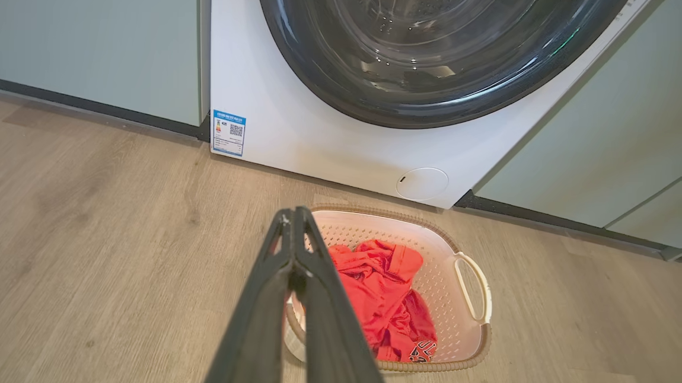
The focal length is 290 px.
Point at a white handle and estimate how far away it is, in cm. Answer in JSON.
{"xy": [461, 257], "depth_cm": 45.7}
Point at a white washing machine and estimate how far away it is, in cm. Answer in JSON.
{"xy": [388, 74], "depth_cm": 46.6}
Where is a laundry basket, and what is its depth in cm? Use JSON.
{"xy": [353, 225], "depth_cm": 50.8}
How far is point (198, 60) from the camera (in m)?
0.512
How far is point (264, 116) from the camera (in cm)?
57.6
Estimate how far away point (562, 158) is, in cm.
58.6
